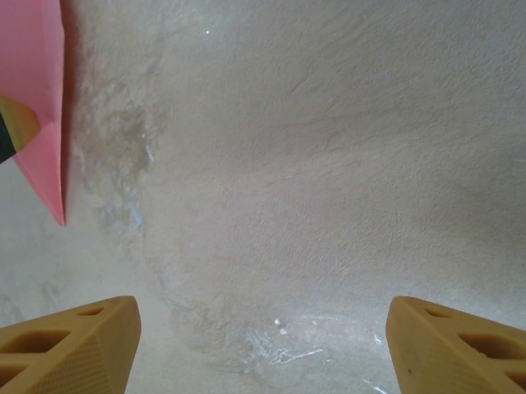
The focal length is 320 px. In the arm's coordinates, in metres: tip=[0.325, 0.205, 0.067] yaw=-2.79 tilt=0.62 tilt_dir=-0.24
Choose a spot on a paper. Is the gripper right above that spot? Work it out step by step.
Paper: at (31, 30)
Spot straight below the gripper: (329, 258)
Offset right in the image: about -0.216 m
Offset up in the image: about 0.130 m
Image right, in the arm's axes = (cos(yaw), sin(yaw)) = (cos(-2.79), sin(-2.79)) = (-0.939, -0.344)
Image up, in the arm's axes = (-sin(yaw), cos(yaw)) = (0.344, -0.939)
Move = offset right * image right + offset up * image up = -0.216 * (-0.939, -0.344) + 0.130 * (0.344, -0.939) = (0.248, -0.048) m
New position = tip + move = (0.325, 0.205) + (0.248, -0.048) = (0.573, 0.157) m
Length of the move = sqrt(0.248^2 + (-0.048)^2) = 0.253 m
Lined up (within 0.02 m)? 0.253 >= 0.02, so no
